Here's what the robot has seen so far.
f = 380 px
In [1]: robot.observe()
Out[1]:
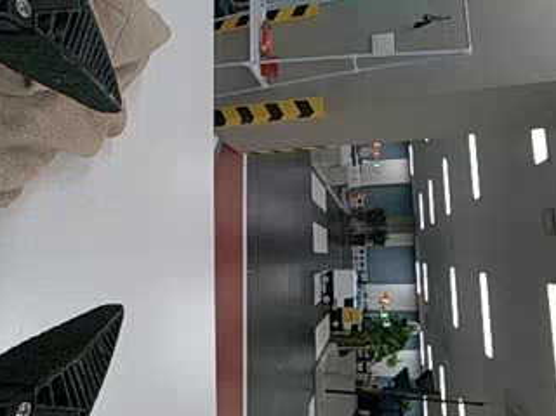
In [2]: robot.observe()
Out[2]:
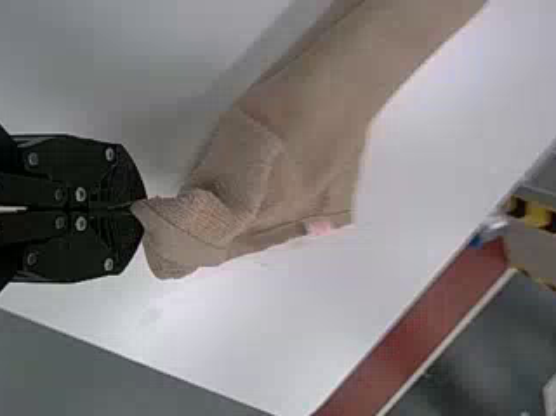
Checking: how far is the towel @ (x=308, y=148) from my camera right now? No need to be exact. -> 29 cm
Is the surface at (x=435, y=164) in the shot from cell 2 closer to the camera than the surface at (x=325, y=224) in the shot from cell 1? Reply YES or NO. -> YES
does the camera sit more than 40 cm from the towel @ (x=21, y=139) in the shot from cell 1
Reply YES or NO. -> NO
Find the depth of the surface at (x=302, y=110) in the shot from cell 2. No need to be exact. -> 28 cm
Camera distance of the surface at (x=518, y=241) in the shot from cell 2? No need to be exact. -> 237 cm
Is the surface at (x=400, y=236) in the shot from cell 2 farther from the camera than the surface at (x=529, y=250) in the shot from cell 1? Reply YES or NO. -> NO
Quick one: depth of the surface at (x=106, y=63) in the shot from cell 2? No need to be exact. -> 22 cm
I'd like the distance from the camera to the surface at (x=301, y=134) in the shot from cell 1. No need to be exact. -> 269 cm
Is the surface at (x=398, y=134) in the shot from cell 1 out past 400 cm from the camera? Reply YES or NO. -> NO
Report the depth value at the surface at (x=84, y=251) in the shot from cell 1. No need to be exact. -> 35 cm
